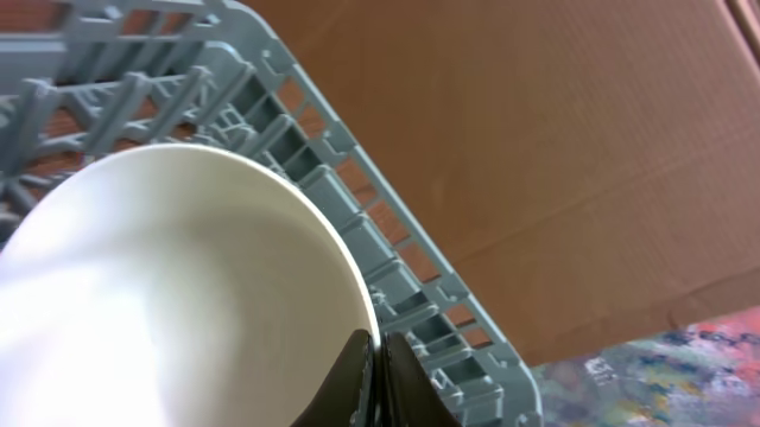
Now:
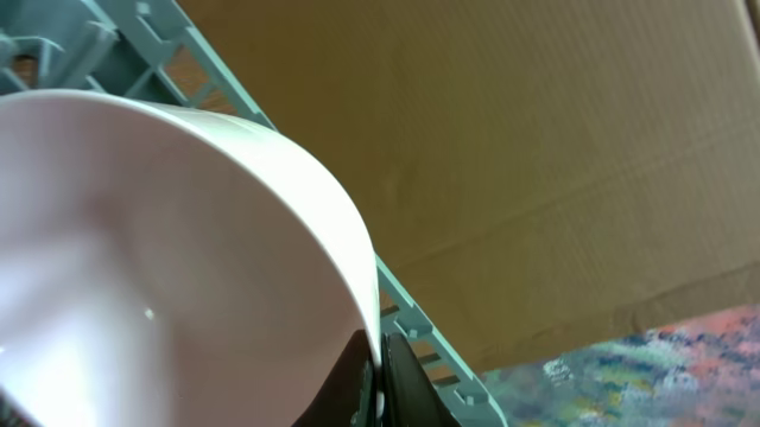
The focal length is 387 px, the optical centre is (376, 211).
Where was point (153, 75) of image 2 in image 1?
[268, 97]
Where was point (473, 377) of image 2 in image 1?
[505, 341]
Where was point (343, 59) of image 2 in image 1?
[399, 88]
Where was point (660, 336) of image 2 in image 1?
[701, 335]
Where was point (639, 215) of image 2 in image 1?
[664, 212]
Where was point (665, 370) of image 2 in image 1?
[711, 372]
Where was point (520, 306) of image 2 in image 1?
[558, 301]
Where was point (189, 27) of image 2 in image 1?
[294, 64]
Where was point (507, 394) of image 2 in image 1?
[551, 392]
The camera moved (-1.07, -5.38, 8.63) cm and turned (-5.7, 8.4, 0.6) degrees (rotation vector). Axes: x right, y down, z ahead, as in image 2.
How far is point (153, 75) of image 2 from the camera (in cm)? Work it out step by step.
Same point in image 1: (268, 97)
Lens distortion: small
Without the rotation = (268, 97) rotated by (5.7, -8.4, -0.6) degrees = (197, 47)
Parallax in x = 197 - 153 = 44 px
Pixels from centre = 197 - 376 = -179 px
Depth = (focal length · move right - pixels from centre · move ahead) / parallax = (387 · (-1.07) - (-179) · 8.63) / 44 = (-414.09 - (-1544.77)) / 44 = 1130.68 / 44 = 25.7 cm
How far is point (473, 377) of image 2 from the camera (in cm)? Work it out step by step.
Same point in image 1: (505, 341)
Lens distortion: small
Without the rotation = (505, 341) rotated by (5.7, -8.4, -0.6) degrees = (443, 295)
Parallax in y = 295 - 377 = -82 px
Pixels from centre = 295 - 211 = 84 px
Depth = (focal length · move down - pixels from centre · move ahead) / parallax = (387 · (-5.38) - 84 · 8.63) / (-82) = (-2082.06 - 724.92) / (-82) = -2806.98 / (-82) = 34.2 cm
